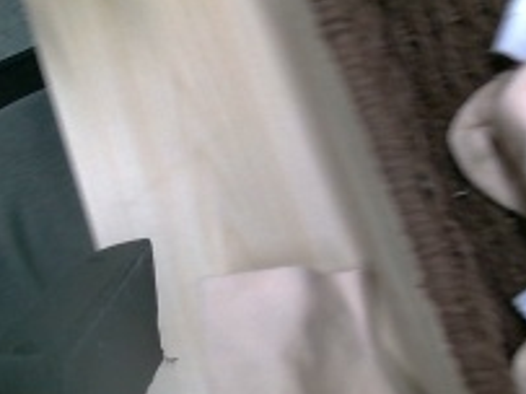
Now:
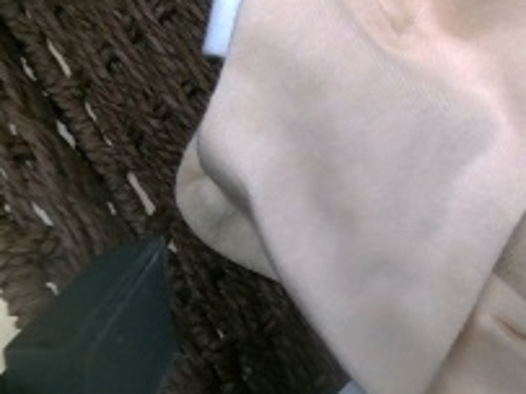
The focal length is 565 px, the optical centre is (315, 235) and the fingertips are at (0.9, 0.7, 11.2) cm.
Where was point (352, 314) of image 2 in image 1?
out of view
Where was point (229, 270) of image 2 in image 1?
[469, 194]
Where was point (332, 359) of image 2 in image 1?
out of view
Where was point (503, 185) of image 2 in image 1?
out of view
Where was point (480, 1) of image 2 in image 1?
out of view
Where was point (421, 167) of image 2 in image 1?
out of view
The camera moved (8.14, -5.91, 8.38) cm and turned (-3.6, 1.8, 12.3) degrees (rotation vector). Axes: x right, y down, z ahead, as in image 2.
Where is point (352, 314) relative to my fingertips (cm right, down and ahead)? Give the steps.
In image 1: out of view, so can't triangulate
Depth by eye ≈ 13.0 cm
Right of the camera = (x - centre x) × depth / focal length = (352 - 315) × 13.0 / 565 = 0.9 cm
Down from the camera = (y - centre y) × depth / focal length = (314 - 235) × 13.0 / 565 = 1.8 cm
Offset = (right, down, depth) - fingertips = (0.9, 1.8, 13.0) - (0.9, 0.7, 11.2) = (0.0, 1.1, 1.8) cm
Between the fingers? maybe
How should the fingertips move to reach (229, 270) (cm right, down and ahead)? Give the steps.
In image 1: (469, 194)
Lens distortion: small
With the camera's turn undone = (469, 194) rotated by (3.6, -1.8, -12.3) degrees = (435, 129)
Disparity in x = 435 - 229 = 206 px
Pixels from centre = 435 - 315 = 120 px
Depth = (focal length × move right - pixels from centre × move ahead) / disparity = (565 × 8.14 - 120 × 8.38) / 206 = (4599.1 - 1005.6) / 206 = 3593.5 / 206 = 17.4 cm
Right of the camera = (x - centre x) × depth / focal length = (229 - 315) × 17.4 / 565 = -2.6 cm
Down from the camera = (y - centre y) × depth / focal length = (270 - 235) × 17.4 / 565 = 1.1 cm
Offset = (right, down, depth) - fingertips = (-2.6, 1.1, 17.4) - (0.9, 0.7, 11.2) = (-3.5, 0.4, 6.2) cm
Between the fingers? no
